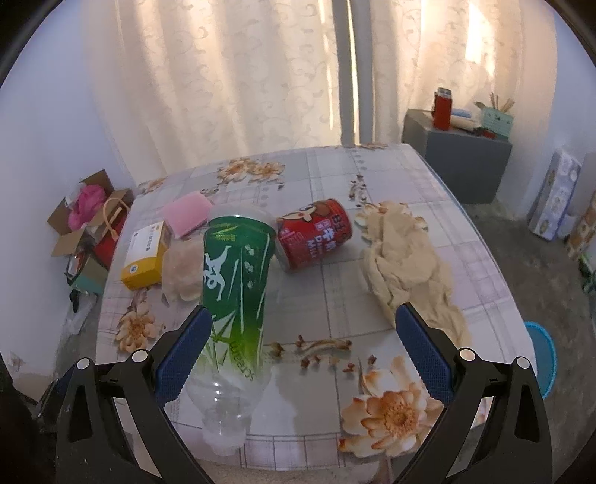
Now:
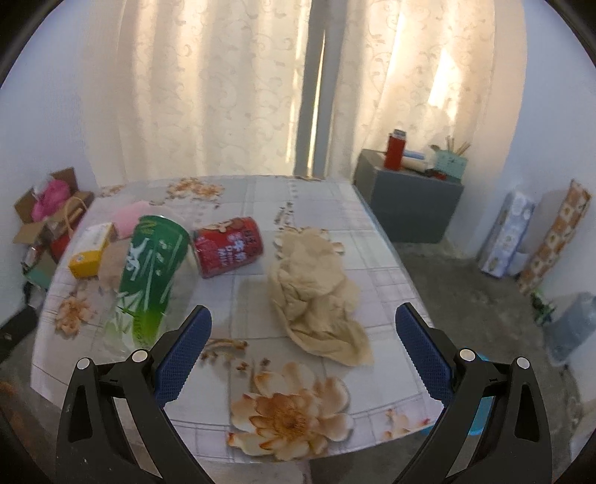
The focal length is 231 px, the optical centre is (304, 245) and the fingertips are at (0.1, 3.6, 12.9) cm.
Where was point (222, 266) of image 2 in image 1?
[310, 258]
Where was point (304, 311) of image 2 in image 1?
[407, 300]
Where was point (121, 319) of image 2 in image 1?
[215, 349]
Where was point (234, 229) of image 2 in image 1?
[321, 215]
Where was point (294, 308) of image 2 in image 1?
[399, 298]
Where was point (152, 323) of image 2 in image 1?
[252, 345]
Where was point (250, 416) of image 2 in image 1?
[361, 419]
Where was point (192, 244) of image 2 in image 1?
[276, 239]
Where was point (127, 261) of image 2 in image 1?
[206, 276]
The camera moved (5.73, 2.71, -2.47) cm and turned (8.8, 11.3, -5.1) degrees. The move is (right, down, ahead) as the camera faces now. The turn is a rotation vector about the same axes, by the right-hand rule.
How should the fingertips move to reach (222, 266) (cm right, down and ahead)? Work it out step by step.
Match in image 1: (310, 258)
Lens distortion: too large to triangulate
Depth by eye: about 27.5 cm
Right of the camera: about -10.3 cm
Down from the camera: about 2.5 cm
Offset = (right, down, depth) - fingertips = (-10.3, 2.5, 27.5) - (0.1, 3.6, 12.9) = (-10.4, -1.1, 14.6) cm
If I closed now, would that point be between the fingertips? no
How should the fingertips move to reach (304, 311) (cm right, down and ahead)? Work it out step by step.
Match in image 1: (407, 300)
Lens distortion: too large to triangulate
Depth by eye: about 25.0 cm
Right of the camera: about 0.0 cm
Down from the camera: about 7.3 cm
Offset = (right, down, depth) - fingertips = (0.0, 7.3, 25.0) - (0.1, 3.6, 12.9) = (-0.1, 3.7, 12.1) cm
If I closed now, would that point be between the fingertips? no
